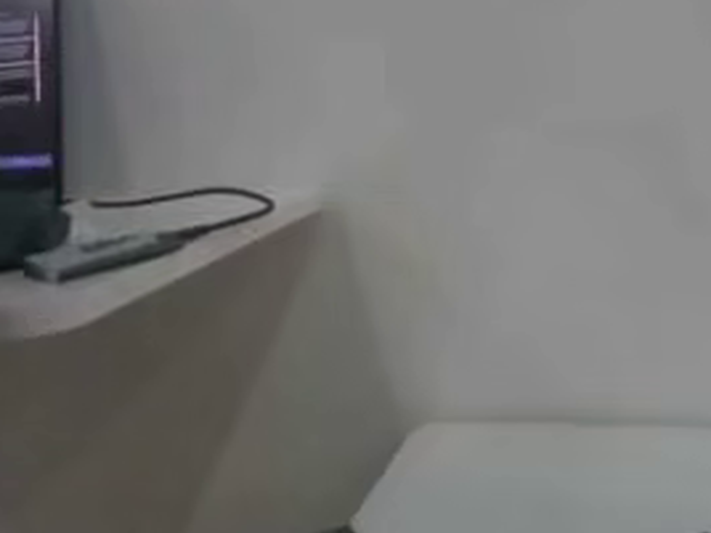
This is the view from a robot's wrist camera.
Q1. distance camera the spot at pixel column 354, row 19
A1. 28.2 inches

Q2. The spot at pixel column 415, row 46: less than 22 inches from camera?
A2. no

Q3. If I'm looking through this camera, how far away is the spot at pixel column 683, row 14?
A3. 24.5 inches

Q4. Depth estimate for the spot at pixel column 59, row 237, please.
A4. 21.6 inches

